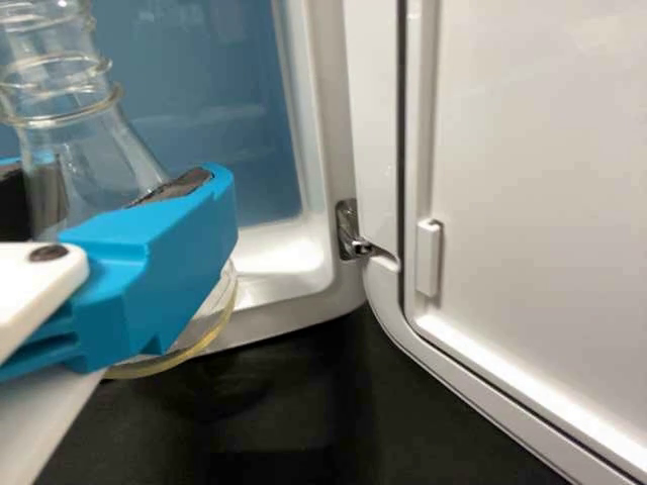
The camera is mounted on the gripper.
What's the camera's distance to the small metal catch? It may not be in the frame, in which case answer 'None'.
20.6 centimetres
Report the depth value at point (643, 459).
13.4 centimetres
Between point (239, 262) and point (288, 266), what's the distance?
3.2 centimetres
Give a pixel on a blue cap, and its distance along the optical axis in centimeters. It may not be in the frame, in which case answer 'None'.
None
